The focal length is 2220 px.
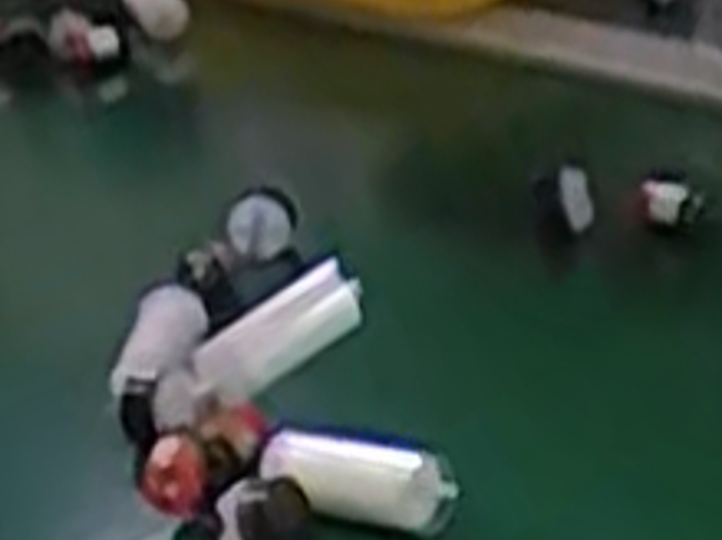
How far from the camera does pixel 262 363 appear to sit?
64.8 cm

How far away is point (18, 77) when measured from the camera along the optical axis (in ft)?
3.438

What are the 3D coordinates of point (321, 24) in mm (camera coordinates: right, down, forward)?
(-19, -121, 1108)

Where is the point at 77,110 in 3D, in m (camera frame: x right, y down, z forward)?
(-0.134, -0.075, 1.068)

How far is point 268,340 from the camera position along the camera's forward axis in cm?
64.7

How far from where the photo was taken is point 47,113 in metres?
1.056

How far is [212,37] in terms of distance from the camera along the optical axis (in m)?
1.077

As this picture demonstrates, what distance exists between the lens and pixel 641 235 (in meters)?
0.765

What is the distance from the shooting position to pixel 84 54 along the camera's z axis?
41.18 inches

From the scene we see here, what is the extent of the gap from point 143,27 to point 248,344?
440 mm

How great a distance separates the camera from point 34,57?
3.413ft

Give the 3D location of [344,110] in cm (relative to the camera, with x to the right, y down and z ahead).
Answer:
(-0.8, -8.4, 117.9)

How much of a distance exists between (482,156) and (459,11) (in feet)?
0.643

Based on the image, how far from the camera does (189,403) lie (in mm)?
636
